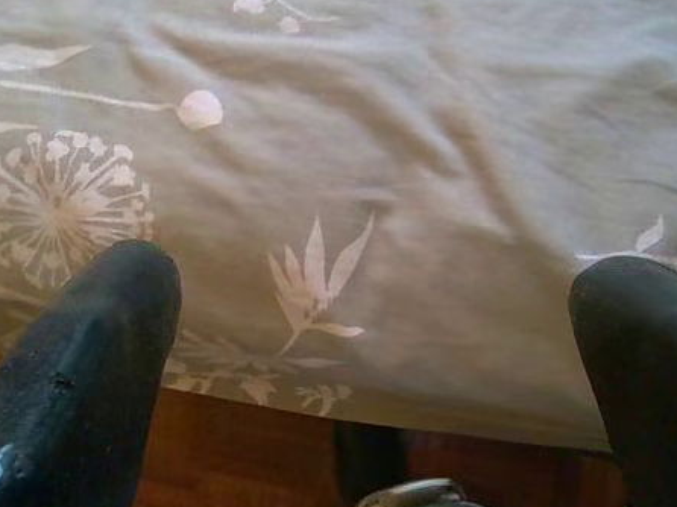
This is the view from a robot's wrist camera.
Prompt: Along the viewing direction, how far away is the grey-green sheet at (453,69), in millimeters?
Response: 289 mm

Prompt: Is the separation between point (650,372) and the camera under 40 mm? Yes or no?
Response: no

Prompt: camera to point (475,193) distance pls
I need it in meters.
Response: 0.278 m

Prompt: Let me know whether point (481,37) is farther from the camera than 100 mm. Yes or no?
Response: yes

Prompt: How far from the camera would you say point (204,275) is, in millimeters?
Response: 284 mm

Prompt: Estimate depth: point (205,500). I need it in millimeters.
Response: 682 mm

